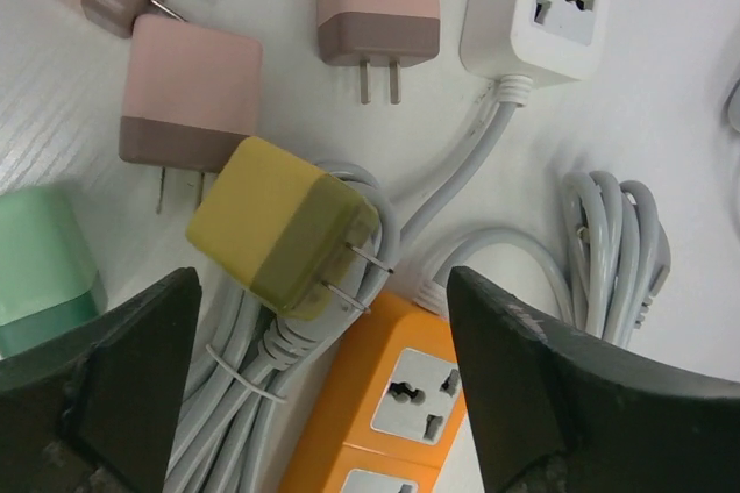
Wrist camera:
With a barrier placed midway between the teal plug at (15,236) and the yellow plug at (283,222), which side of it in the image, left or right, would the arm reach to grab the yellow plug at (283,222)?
Right.
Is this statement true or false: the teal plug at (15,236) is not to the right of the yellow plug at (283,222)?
True.
